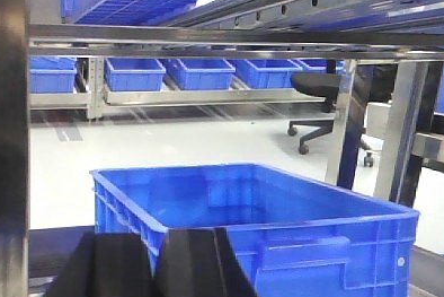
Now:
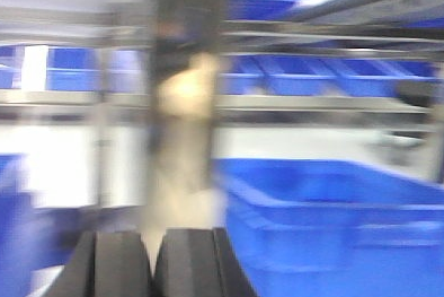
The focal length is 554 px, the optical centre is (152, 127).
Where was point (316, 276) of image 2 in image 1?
out of view
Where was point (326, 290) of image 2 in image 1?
out of view
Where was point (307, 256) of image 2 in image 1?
hidden
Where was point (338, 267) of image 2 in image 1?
out of view
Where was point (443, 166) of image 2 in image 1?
[348, 164]
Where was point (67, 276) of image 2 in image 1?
on the gripper
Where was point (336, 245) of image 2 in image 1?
hidden
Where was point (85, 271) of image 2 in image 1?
on the gripper
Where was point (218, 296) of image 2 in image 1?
on the gripper
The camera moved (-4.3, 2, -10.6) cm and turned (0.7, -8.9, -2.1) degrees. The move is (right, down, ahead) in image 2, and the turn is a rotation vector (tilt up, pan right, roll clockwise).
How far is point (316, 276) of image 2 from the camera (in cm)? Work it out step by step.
In image 1: out of view, so can't triangulate
Depth ≈ 62.8 cm
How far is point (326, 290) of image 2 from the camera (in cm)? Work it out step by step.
In image 1: out of view, so can't triangulate
Depth ≈ 63.2 cm
